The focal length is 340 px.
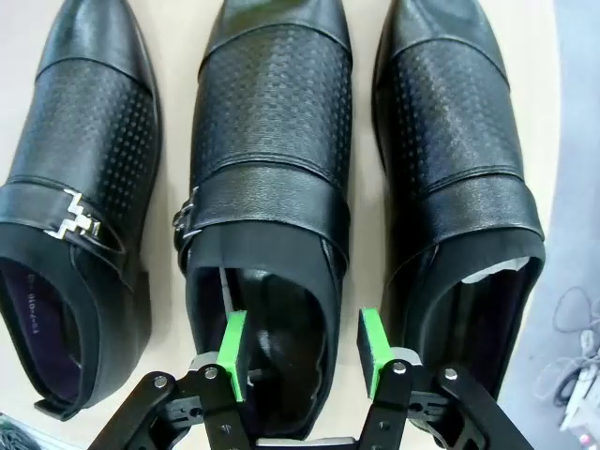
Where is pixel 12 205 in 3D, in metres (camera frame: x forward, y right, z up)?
(0.122, -0.138, 0.013)

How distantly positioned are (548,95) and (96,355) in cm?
33.8

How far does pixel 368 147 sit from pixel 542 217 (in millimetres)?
145

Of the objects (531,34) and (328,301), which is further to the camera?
(531,34)

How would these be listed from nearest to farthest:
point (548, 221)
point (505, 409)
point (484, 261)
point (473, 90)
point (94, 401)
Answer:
point (484, 261)
point (473, 90)
point (94, 401)
point (548, 221)
point (505, 409)

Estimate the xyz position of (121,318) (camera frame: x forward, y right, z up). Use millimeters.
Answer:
(173, -103, -49)

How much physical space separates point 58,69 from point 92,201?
86mm

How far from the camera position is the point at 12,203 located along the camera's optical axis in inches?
4.79

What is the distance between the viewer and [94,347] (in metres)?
0.152

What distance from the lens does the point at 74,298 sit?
13.8 centimetres

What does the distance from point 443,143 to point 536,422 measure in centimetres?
214.6

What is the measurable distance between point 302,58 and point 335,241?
0.085m

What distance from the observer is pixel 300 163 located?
0.129 metres

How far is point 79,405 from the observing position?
149 mm

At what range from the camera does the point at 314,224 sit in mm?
122

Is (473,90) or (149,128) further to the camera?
(149,128)

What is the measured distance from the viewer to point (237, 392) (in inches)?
3.82

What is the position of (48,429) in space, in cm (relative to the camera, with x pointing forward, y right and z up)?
(28.1, -30.8, -24.1)

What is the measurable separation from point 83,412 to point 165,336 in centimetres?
16.5

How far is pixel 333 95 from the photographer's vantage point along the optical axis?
14.8cm

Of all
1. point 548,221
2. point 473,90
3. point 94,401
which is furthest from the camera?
point 548,221

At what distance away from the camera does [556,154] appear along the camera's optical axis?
196 millimetres

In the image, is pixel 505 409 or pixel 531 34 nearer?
pixel 531 34
